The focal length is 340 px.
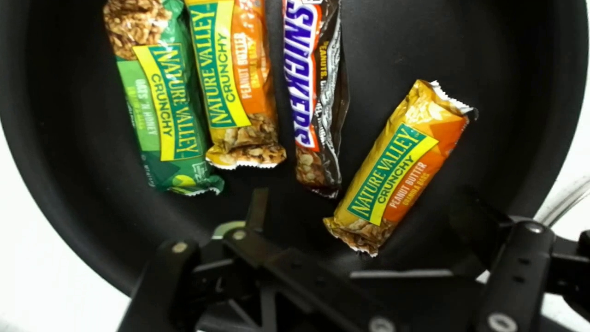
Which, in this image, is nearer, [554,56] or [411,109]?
[554,56]

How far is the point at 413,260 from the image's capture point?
0.231 meters

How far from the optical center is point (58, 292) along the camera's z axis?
0.903 ft

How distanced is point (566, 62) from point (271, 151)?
0.159 meters

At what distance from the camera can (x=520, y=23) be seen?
173mm

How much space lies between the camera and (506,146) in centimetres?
20.0

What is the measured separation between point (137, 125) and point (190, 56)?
51 millimetres

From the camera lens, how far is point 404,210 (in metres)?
0.220

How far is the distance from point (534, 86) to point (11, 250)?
0.372 metres

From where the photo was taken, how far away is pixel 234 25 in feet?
0.574

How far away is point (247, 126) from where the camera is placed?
195 mm

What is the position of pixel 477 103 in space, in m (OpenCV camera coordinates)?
(0.111, -0.036, 0.209)

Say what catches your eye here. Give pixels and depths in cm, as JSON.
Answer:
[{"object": "orange granola bar", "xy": [234, 87], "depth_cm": 18.5}, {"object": "green granola bar", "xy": [163, 102], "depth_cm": 19.0}, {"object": "slanted granola bar", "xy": [397, 170], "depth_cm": 20.8}]

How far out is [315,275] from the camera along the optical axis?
0.085 m

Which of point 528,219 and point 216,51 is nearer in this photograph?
point 528,219

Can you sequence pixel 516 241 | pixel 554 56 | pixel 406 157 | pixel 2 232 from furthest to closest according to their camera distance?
pixel 2 232
pixel 406 157
pixel 554 56
pixel 516 241

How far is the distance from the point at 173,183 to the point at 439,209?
0.178 metres

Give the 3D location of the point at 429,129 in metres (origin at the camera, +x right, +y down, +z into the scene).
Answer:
(0.078, -0.019, 0.198)
